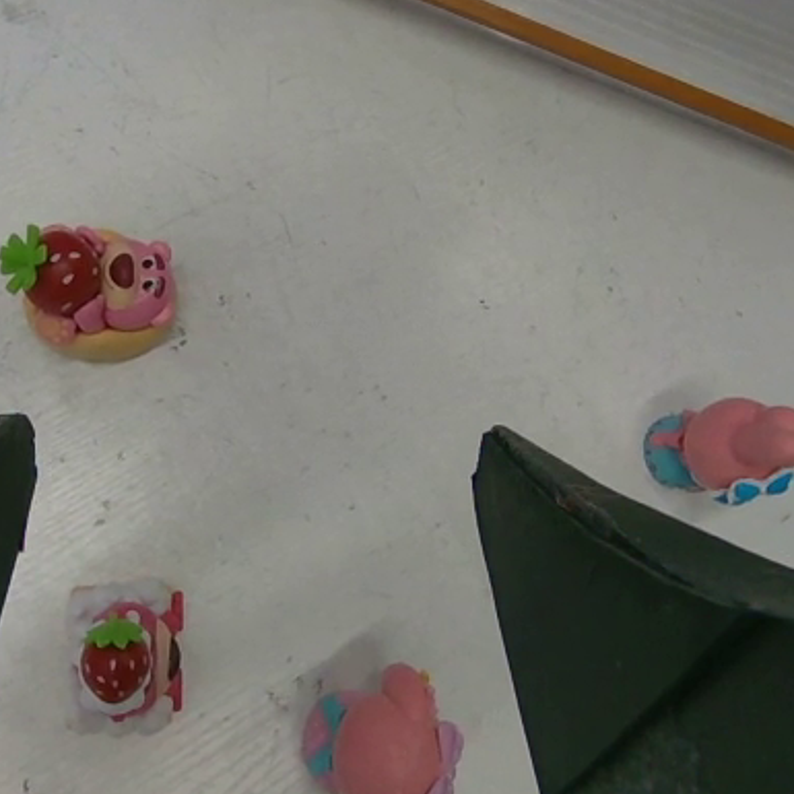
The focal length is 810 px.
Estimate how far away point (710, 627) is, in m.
0.07
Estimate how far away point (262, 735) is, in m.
0.31
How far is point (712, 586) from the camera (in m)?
0.08
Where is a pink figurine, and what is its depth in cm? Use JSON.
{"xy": [739, 450], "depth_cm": 32.4}
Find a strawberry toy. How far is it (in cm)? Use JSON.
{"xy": [114, 658], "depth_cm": 24.5}
